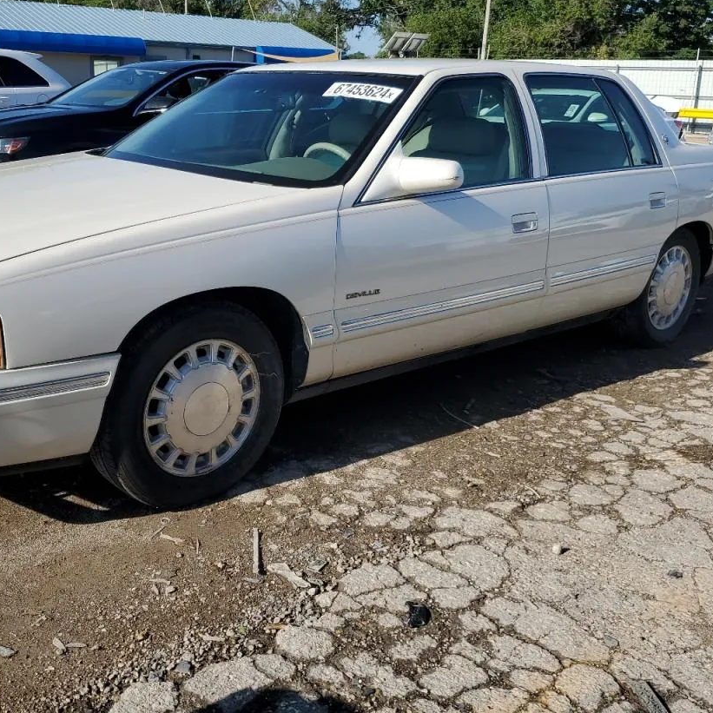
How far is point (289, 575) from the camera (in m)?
2.89
